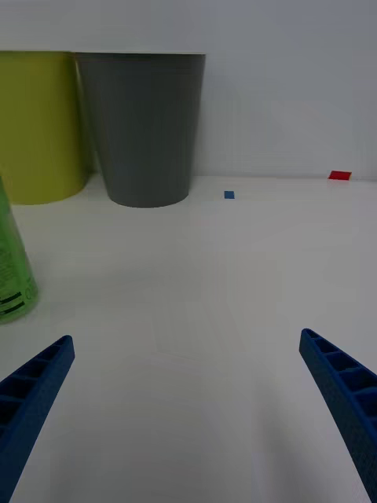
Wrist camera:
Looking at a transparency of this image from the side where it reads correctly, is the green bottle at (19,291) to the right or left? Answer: left
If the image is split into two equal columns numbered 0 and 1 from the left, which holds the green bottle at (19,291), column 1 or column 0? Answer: column 0
